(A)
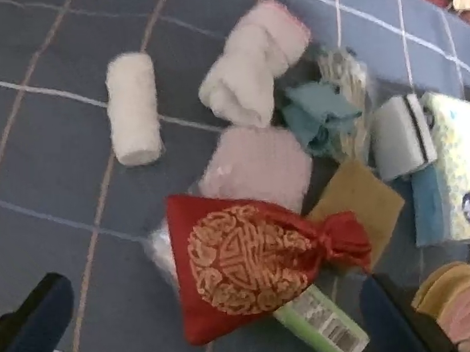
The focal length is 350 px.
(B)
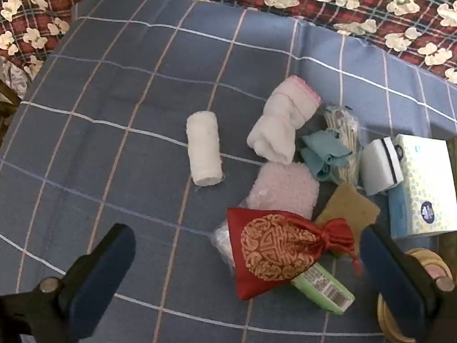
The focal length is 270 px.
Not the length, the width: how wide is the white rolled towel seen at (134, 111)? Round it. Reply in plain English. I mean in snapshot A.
Close to 4 cm.

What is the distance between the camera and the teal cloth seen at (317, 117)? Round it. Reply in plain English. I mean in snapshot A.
Roughly 23 cm.

